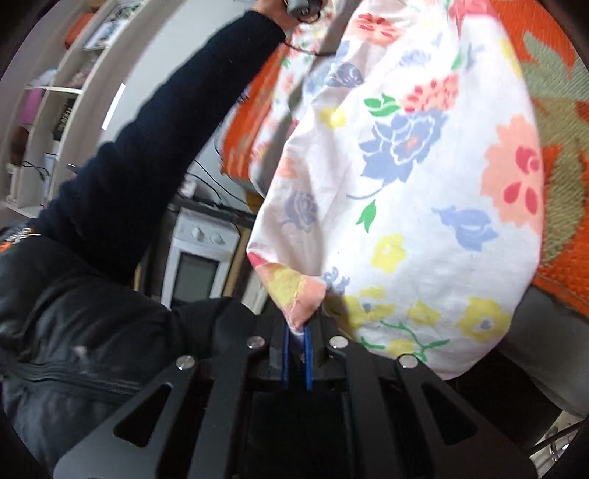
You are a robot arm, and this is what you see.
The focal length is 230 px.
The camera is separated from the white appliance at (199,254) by 820 mm.
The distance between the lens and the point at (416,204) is 82 mm.
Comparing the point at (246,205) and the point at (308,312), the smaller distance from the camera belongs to the point at (308,312).
